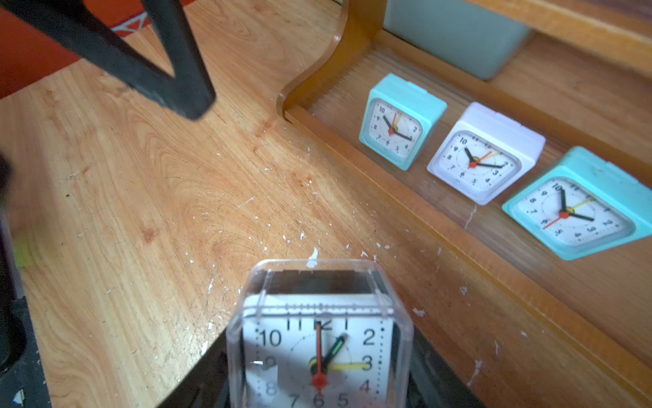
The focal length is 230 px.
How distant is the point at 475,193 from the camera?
0.692 ft

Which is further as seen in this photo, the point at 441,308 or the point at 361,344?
the point at 441,308

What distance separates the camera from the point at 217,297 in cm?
21.2

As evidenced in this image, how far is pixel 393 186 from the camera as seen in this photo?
0.222m

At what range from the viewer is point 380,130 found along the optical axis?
217 mm

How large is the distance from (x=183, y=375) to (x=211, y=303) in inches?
2.10

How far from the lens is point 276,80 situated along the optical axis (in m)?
0.329

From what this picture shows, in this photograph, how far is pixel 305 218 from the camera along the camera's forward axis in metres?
0.240

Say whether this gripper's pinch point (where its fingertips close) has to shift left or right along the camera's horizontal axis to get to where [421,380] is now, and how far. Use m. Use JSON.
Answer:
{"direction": "right", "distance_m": 0.032}

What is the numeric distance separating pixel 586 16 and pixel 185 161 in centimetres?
33.1

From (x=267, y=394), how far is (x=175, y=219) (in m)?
0.229

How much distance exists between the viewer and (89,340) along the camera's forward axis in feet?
0.666

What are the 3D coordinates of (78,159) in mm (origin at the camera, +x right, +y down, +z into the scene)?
(-305, -46, 289)

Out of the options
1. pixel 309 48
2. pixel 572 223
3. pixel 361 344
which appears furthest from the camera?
pixel 309 48

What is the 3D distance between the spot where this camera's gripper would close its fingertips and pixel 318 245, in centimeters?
13.2

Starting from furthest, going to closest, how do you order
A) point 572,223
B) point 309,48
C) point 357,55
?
point 309,48 → point 357,55 → point 572,223

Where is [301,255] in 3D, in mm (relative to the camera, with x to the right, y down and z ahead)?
(-17, 52, 224)

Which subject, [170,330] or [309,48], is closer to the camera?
[170,330]

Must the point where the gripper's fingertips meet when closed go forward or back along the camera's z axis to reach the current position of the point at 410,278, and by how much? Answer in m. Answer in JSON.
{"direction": "forward", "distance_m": 0.115}

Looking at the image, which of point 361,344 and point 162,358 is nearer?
point 361,344

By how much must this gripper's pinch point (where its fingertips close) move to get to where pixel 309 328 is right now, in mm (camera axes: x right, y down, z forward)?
(-3, -15, -28)

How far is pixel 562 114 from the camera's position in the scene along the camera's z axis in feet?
0.889

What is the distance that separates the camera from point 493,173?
0.618 ft

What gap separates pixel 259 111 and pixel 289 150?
75mm

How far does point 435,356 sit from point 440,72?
0.319 metres

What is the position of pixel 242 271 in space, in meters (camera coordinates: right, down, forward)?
(-0.074, 0.066, 0.221)

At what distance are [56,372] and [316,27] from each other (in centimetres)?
49.3
